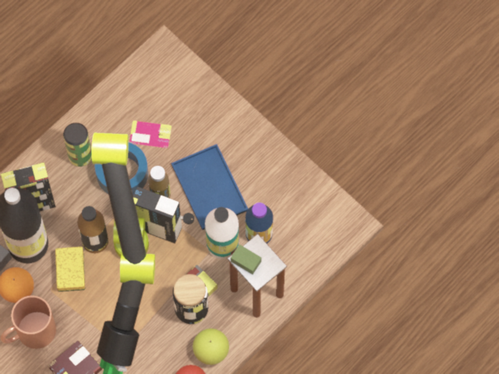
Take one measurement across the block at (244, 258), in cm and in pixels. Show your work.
Actual span ≈ 5.6 cm
Endpoints: (234, 252), (257, 266)
Apparent span = √((257 − 234)² + (266 − 252)²) = 27 px
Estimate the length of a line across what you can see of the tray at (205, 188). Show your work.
Actual span ≈ 10.8 cm
Endpoints: (187, 197), (231, 176)
Apparent span = √((231 − 187)² + (197 − 176)²) = 49 px
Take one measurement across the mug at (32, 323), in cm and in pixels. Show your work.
Actual span ≈ 10.4 cm
Endpoints: (24, 344), (43, 300)
Apparent span = √((43 − 24)² + (344 − 300)²) = 48 px
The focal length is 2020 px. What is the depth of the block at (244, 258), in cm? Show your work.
Distance = focal length × actual span / apparent span = 2020 × 5.6 / 27 = 419.0 cm
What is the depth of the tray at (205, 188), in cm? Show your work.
Distance = focal length × actual span / apparent span = 2020 × 10.8 / 49 = 445.2 cm
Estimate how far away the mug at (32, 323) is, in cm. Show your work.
Distance = focal length × actual span / apparent span = 2020 × 10.4 / 48 = 437.7 cm
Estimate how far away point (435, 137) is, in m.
5.382
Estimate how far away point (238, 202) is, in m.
4.386
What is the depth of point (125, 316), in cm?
380.7
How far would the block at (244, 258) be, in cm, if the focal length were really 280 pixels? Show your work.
Distance = focal length × actual span / apparent span = 280 × 5.6 / 27 = 58.1 cm
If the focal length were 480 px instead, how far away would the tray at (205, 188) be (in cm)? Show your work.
Distance = focal length × actual span / apparent span = 480 × 10.8 / 49 = 105.8 cm
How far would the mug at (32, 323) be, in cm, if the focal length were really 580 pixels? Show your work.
Distance = focal length × actual span / apparent span = 580 × 10.4 / 48 = 125.7 cm
